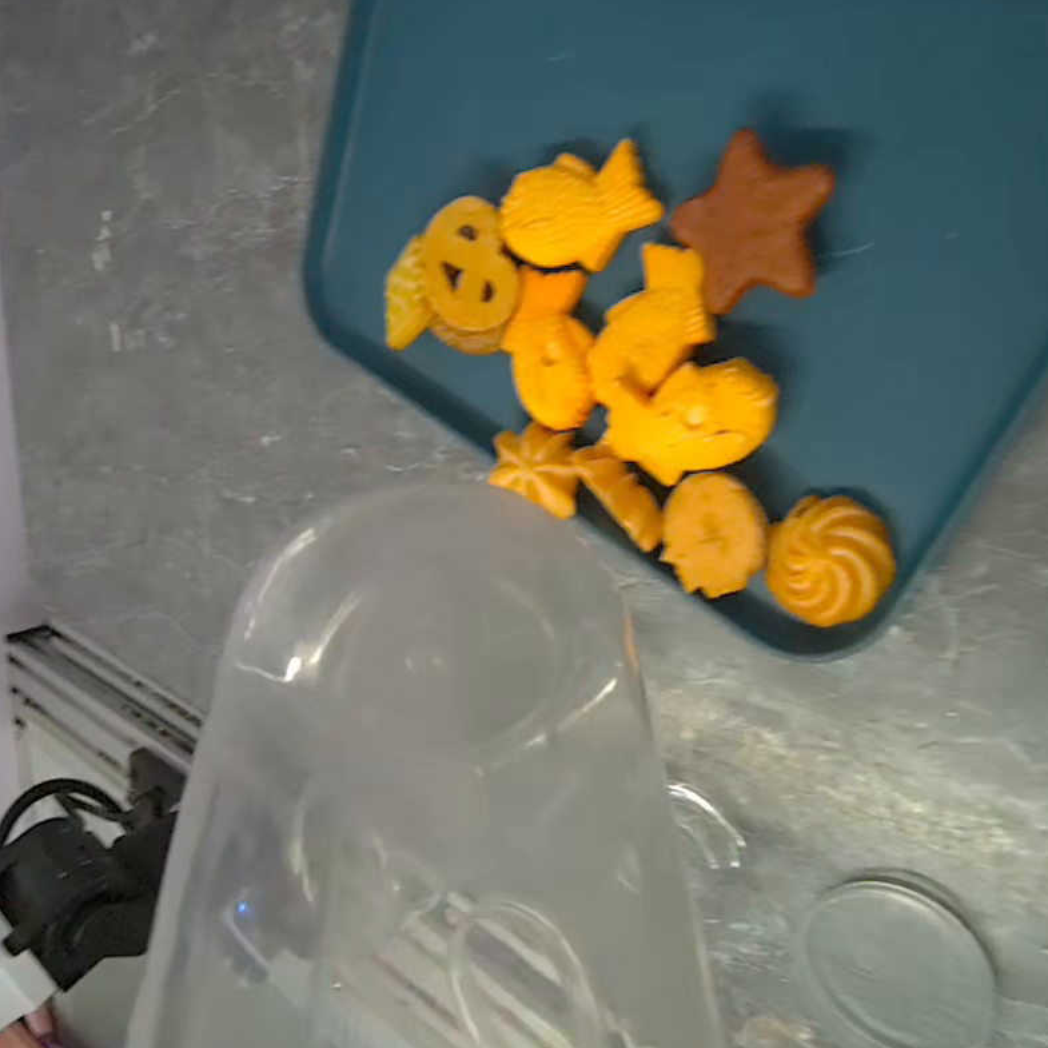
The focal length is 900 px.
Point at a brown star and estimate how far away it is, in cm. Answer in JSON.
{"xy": [746, 224], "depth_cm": 29.0}
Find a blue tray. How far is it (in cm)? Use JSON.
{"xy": [987, 24], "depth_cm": 25.1}
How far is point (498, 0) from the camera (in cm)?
35.3
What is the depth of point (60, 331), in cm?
63.3
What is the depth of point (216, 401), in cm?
53.1
